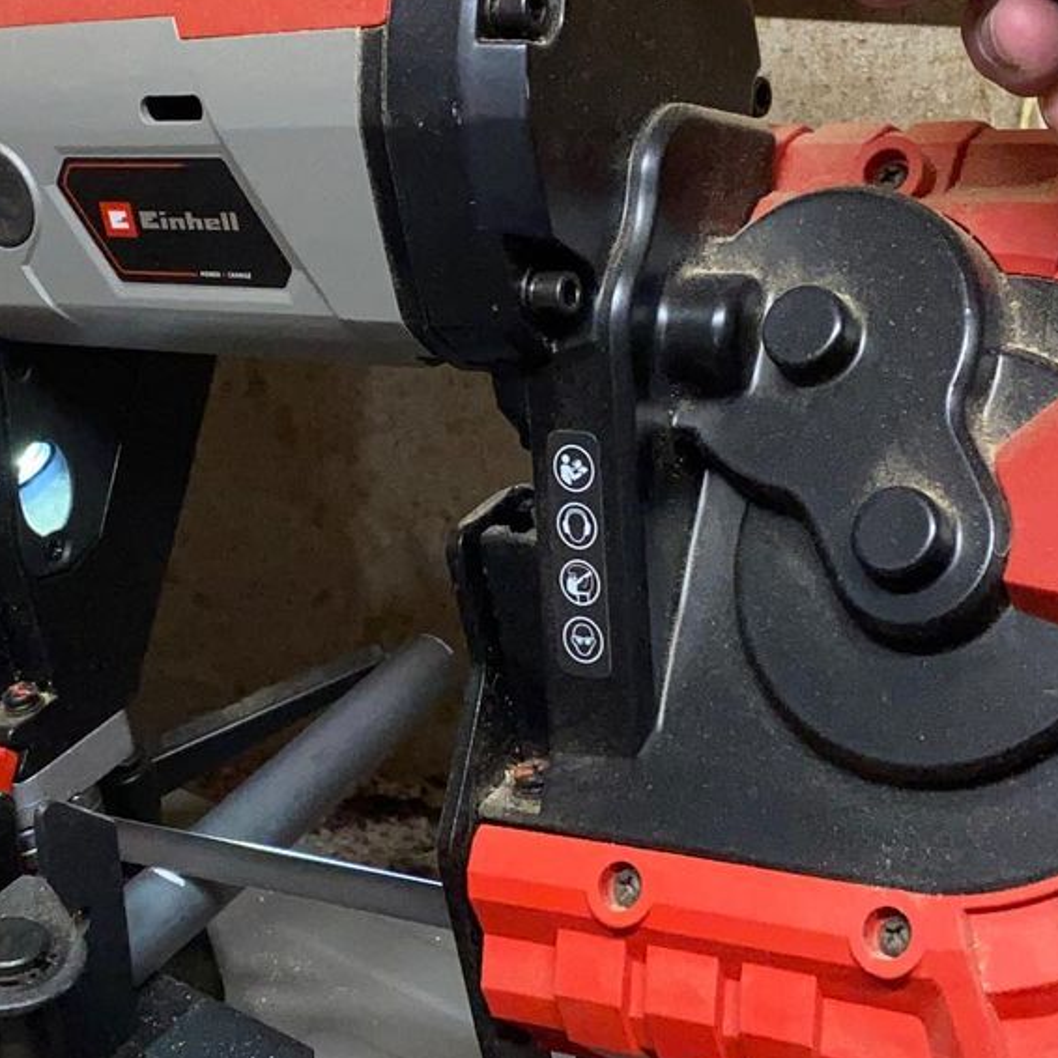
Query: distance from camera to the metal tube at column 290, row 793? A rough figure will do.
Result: 571 mm
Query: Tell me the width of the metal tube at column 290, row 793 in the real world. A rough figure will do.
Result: 17 mm
